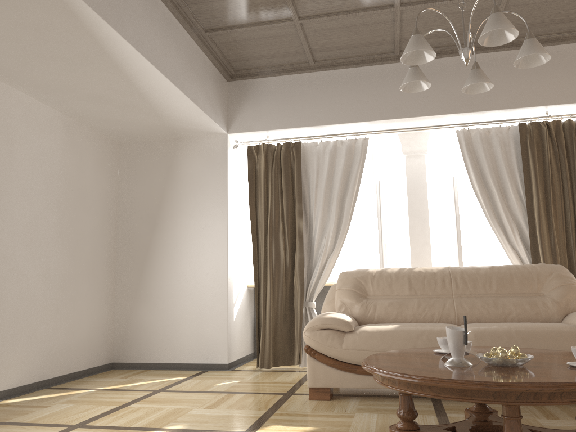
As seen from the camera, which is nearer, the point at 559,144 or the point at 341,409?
the point at 341,409

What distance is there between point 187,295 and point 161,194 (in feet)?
3.46

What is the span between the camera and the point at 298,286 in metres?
4.75

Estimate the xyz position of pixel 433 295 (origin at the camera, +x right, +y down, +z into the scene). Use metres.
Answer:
(1.12, 0.60, 3.81)

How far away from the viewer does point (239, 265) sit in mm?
5180

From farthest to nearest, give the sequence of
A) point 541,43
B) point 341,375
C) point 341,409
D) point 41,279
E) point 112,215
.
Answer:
point 112,215, point 541,43, point 41,279, point 341,375, point 341,409

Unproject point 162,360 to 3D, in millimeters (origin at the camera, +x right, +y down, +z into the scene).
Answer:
(-1210, 1395, 4823)

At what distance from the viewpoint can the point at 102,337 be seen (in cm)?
479

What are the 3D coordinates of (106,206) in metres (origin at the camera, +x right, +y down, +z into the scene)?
(-1.81, -0.10, 4.96)

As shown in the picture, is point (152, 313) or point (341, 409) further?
point (152, 313)

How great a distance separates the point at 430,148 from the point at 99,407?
4079 mm

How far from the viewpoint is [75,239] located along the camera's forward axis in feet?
14.6

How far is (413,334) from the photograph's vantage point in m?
3.25

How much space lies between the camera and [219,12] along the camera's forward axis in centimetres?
392

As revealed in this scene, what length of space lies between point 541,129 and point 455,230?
1175mm

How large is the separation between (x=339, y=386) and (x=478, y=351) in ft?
3.44

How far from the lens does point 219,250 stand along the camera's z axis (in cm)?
486

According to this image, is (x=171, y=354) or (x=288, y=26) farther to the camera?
(x=171, y=354)

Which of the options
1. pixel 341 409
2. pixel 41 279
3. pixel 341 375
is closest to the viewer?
pixel 341 409

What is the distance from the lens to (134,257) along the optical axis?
504cm

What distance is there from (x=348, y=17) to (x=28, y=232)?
3.05 m

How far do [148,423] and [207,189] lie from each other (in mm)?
2604

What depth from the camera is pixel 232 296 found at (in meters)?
4.90
